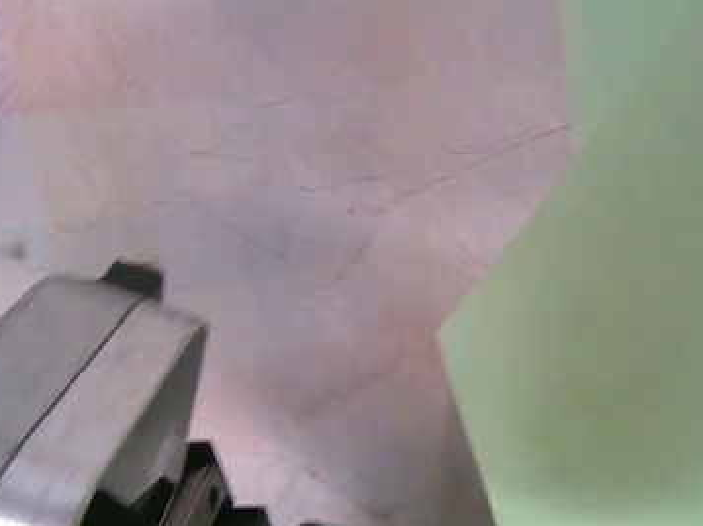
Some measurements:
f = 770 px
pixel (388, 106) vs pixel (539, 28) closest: pixel (539, 28)
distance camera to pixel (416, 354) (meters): 0.183
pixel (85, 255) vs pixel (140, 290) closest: pixel (140, 290)
